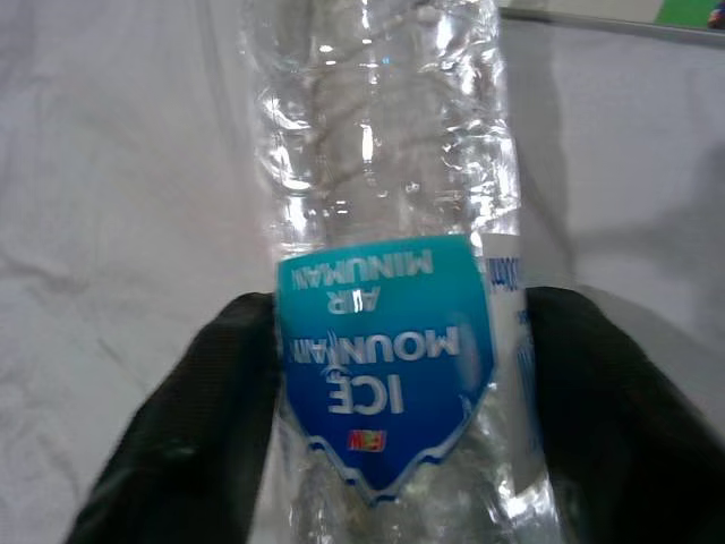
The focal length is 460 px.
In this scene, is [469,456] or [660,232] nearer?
[469,456]

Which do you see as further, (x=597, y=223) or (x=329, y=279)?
(x=597, y=223)

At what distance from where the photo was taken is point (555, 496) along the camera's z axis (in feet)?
0.26

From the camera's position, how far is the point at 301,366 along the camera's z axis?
7.9 cm

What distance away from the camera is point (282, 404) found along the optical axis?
0.09 m

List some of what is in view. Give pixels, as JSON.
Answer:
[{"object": "clear plastic water bottle", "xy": [384, 227]}]

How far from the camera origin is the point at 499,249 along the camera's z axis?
0.250ft

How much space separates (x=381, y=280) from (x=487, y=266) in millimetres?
17

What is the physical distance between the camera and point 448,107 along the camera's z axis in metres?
0.08

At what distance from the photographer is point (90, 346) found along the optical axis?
0.454 feet

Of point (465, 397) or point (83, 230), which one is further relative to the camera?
point (83, 230)

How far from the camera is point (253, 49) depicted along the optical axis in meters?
0.10

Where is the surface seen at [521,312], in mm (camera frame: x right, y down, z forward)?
(26, 7, 77)

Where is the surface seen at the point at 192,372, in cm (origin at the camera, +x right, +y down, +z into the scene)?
(-2.7, 1.5, 7.0)

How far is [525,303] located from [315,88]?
0.185 feet

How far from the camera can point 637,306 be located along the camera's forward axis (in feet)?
0.31

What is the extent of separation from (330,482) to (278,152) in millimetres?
63

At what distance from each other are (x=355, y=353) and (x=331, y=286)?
0.01m
